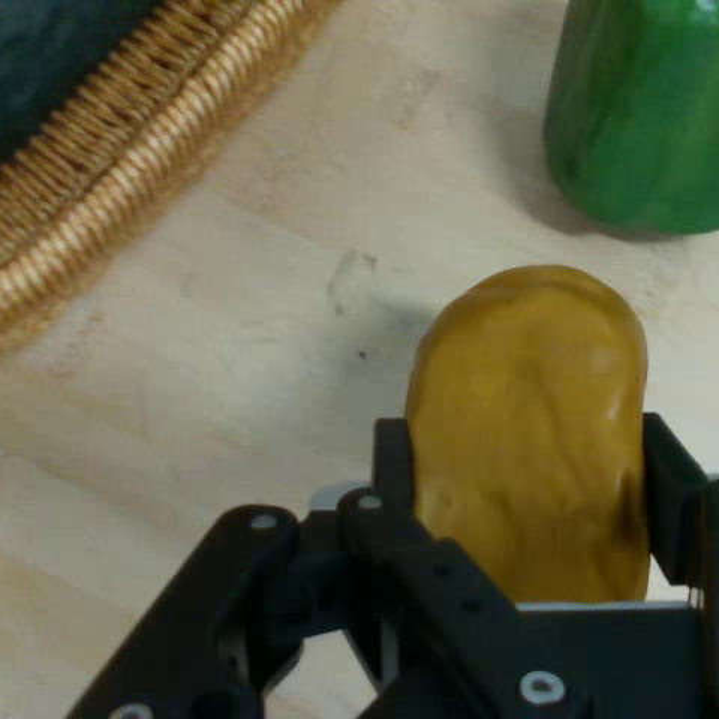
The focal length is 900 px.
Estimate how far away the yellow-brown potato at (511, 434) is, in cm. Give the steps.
Actual size ≈ 4.5 cm
Edge pixels: (411, 436), (642, 432)
Size in pixels = sqrt((642 - 411)^2 + (436 - 432)^2) = 231 px
Depth = focal length * actual size / size in pixels = 900 * 4.5 / 231 = 17.5 cm
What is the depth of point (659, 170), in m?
0.24
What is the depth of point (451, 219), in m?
0.28
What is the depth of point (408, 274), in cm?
27.5
